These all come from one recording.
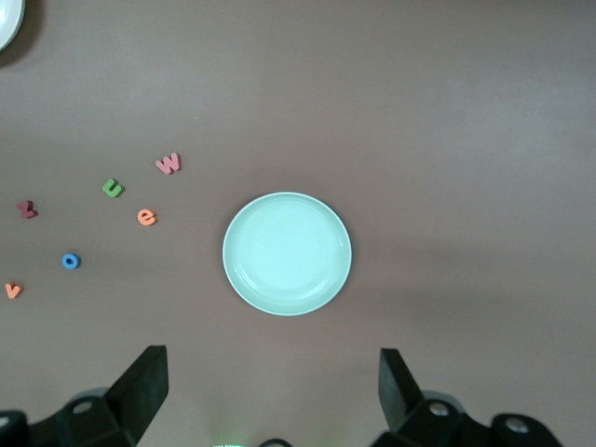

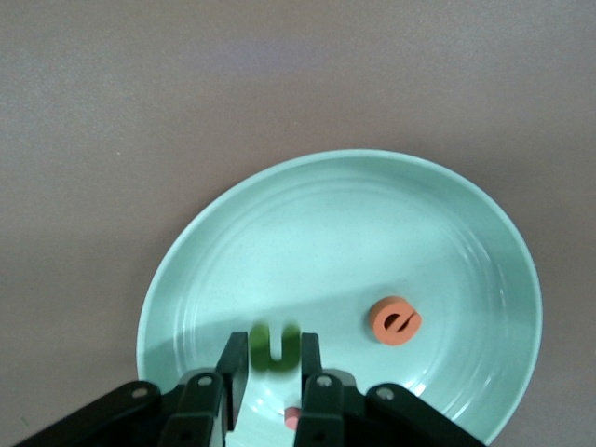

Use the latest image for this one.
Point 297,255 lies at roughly 18.1 cm from the camera.
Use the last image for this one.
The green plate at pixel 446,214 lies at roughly 17.5 cm from the camera.
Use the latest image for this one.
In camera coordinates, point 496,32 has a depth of 17.2 cm.
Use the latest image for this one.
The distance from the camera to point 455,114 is 17.8 cm.
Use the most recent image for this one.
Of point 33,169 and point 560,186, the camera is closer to point 33,169.
